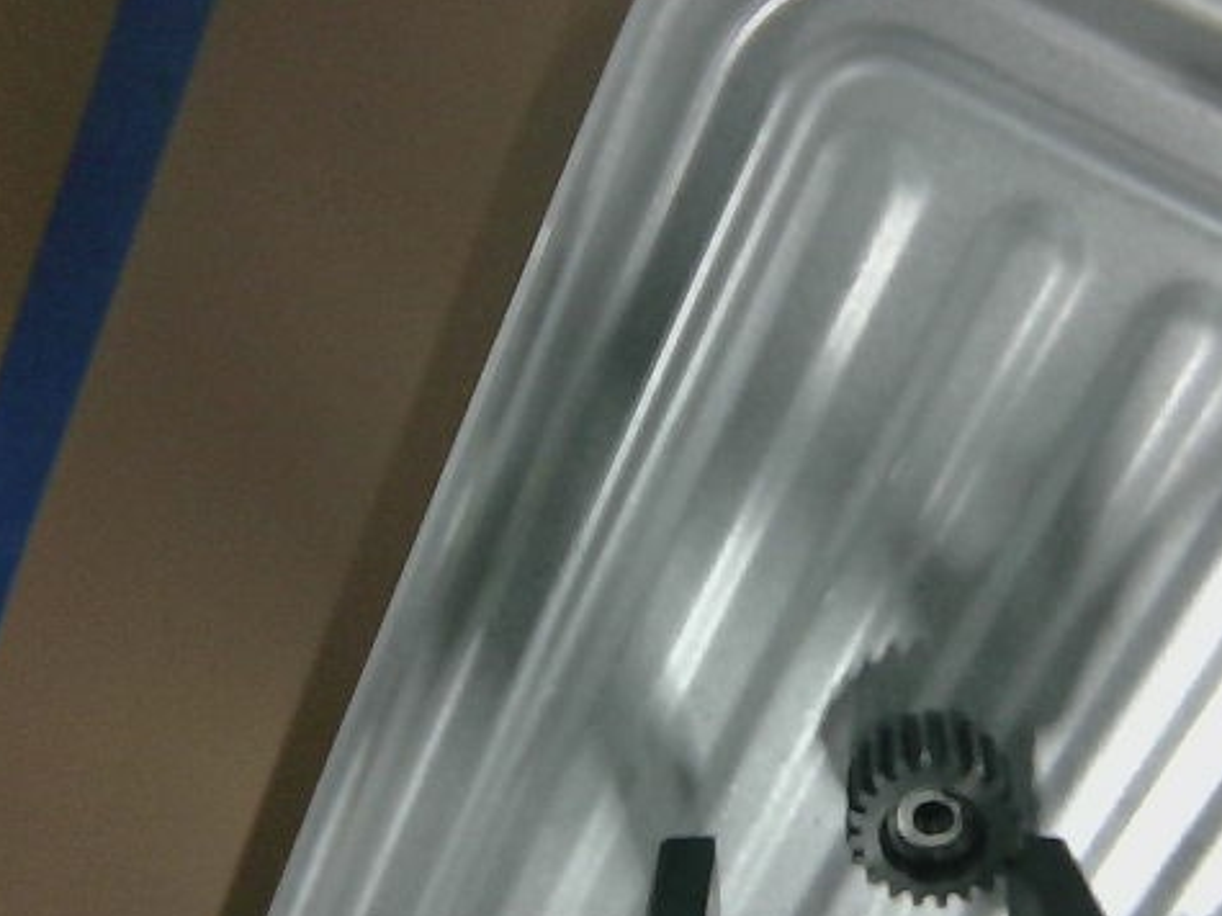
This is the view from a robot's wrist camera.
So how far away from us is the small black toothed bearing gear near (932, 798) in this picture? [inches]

Roughly 6 in.

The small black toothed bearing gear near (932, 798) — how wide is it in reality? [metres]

Around 0.02 m, I'd say.

